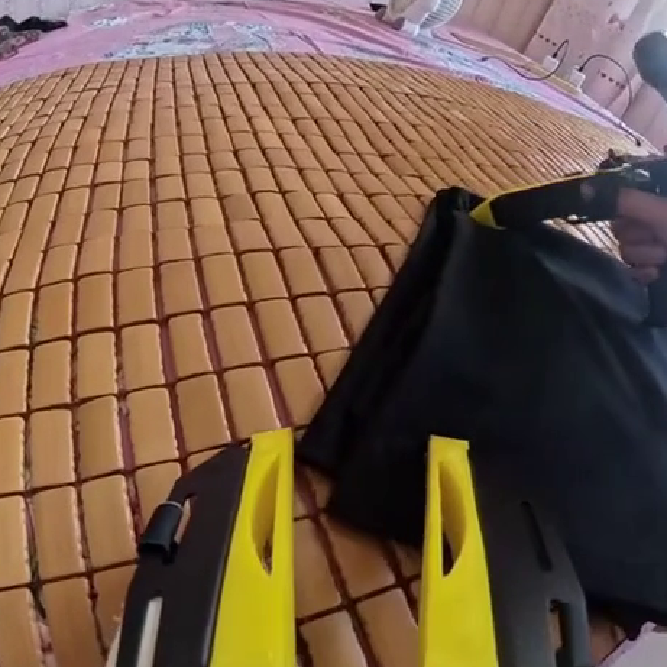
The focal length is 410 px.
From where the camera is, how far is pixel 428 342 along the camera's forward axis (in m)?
0.242

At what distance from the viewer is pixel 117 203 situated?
1.016 ft

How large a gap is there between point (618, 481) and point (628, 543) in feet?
0.133

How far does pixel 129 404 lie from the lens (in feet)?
0.647

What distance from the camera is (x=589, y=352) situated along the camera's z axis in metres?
0.264

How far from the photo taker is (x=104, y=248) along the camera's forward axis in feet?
0.884

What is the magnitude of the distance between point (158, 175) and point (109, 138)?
11.6 cm

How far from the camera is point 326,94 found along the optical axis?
1.819ft

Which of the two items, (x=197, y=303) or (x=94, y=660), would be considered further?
(x=197, y=303)

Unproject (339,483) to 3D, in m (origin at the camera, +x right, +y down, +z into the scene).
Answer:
(0.002, 0.070, 0.182)

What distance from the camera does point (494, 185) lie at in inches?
18.14

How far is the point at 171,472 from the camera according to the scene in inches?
7.00

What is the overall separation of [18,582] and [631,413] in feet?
1.228

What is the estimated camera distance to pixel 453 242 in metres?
0.320

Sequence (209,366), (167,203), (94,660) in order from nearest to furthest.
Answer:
(94,660) < (209,366) < (167,203)

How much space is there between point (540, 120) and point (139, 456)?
940mm

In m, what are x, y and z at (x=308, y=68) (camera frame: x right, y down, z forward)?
(-0.048, -0.456, 0.638)

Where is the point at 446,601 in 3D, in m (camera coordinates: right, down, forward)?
(0.021, 0.049, 0.062)

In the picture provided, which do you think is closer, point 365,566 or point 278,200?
point 365,566

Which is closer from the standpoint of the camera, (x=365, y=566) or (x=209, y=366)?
(x=365, y=566)

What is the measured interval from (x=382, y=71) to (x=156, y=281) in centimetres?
68.7

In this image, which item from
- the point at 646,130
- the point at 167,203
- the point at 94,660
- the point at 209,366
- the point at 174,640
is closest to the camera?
the point at 174,640

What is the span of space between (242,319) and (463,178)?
0.338m
